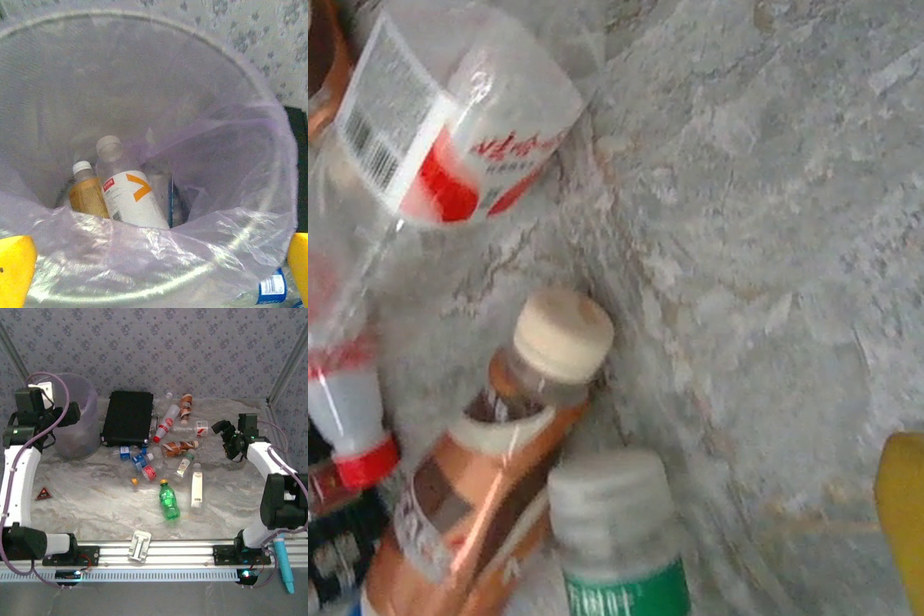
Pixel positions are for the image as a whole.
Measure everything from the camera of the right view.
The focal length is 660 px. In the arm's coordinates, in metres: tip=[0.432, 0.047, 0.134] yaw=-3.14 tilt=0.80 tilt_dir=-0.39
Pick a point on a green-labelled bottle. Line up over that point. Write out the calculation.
Green-labelled bottle: at (616, 549)
Where the gripper would land: (857, 302)
Offset right in the image: about -0.056 m
Offset up in the image: about -0.082 m
Image right, in the arm's axes = (cos(yaw), sin(yaw)) = (cos(-3.14), sin(-3.14)) = (-1.000, -0.002)
Image up, in the arm's axes = (-sin(yaw), cos(yaw)) = (0.002, -1.000)
Move = offset right * image right + offset up * image up = -0.056 * (-1.000, -0.002) + (-0.082) * (0.002, -1.000) = (0.056, 0.082) m
Goal = tip + move = (0.432, 0.047) + (0.056, 0.082) = (0.488, 0.129) m
Distance to move = sqrt(0.056^2 + 0.082^2) = 0.099 m
Lined up before moving (within 0.02 m)? 0.099 >= 0.02, so no
